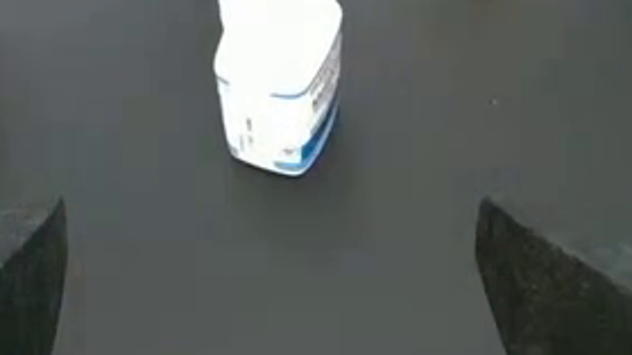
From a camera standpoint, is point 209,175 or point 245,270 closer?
point 245,270

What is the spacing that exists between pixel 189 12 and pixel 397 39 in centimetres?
10.2

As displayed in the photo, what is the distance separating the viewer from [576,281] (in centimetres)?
8.8

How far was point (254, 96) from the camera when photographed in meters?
0.27

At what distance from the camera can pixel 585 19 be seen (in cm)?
35.2

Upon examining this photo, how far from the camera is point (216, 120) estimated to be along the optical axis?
32.2cm

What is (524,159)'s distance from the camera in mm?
312

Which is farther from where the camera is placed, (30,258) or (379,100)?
(379,100)

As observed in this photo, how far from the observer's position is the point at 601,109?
1.065 feet

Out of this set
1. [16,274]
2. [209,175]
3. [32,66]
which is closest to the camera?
[16,274]

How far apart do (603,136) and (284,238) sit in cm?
13.7

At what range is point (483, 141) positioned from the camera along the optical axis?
31.6cm

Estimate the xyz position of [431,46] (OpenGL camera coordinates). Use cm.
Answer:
(5.1, 6.0, -34.3)

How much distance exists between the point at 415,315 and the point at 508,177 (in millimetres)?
71

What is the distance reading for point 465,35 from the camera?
13.68 inches

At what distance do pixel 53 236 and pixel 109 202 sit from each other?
21.0 centimetres

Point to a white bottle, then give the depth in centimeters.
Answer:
[279, 57], 25.3 centimeters

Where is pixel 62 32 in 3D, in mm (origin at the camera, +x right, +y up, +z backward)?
(-127, 72, -350)
